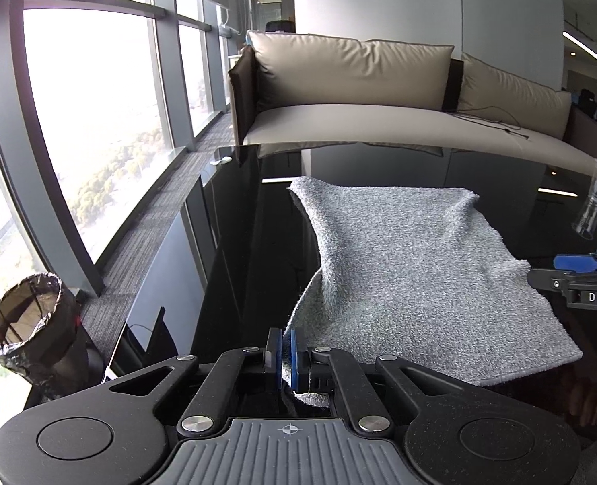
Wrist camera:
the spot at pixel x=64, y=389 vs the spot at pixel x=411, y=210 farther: spot at pixel x=64, y=389
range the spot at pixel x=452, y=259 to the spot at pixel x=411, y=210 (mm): 95
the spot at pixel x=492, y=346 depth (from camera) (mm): 181
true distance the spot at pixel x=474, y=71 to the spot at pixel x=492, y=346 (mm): 1685
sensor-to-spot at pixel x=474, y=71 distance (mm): 1238
